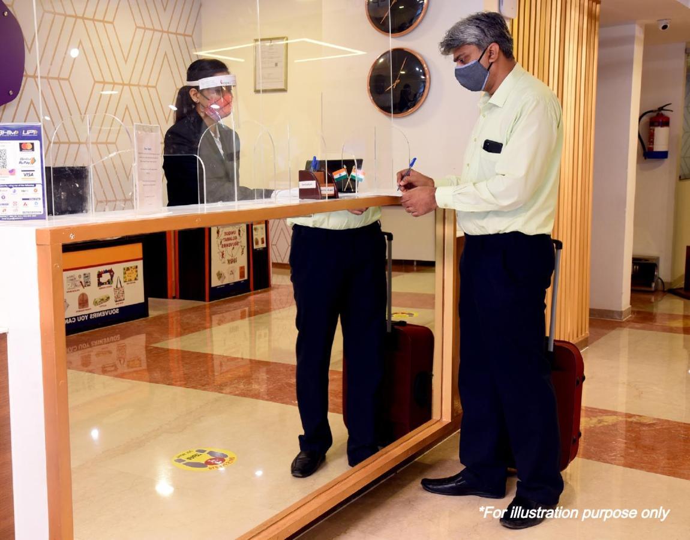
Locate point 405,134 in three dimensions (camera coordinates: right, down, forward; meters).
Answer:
(0.35, -0.78, 4.33)

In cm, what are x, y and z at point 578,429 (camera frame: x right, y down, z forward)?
(95, 65, 306)

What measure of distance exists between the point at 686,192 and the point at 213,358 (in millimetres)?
6126

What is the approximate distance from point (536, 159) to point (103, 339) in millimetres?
3791

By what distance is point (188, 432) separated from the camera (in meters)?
3.51

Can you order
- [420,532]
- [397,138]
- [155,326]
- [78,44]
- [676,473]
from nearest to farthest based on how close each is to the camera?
[78,44]
[420,532]
[676,473]
[397,138]
[155,326]

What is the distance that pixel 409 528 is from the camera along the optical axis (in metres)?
2.67

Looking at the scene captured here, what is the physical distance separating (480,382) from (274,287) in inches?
67.9

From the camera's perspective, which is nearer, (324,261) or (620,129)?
(324,261)

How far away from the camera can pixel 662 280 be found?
26.5ft

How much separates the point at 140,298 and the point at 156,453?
3.02 m

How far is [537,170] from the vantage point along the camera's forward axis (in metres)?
2.57

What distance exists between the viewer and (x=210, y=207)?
2248 mm

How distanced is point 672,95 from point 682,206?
1314 mm

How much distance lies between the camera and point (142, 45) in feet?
7.50

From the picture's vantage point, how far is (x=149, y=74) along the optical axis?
2.25 meters

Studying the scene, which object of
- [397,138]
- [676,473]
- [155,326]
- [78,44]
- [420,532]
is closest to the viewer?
[78,44]

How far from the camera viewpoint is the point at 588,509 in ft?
9.25

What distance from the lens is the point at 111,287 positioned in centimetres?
579

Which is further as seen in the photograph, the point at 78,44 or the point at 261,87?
the point at 261,87

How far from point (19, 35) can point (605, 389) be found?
3633 millimetres

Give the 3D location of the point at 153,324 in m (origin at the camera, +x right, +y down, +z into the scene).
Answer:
(-1.49, 0.43, 5.84)
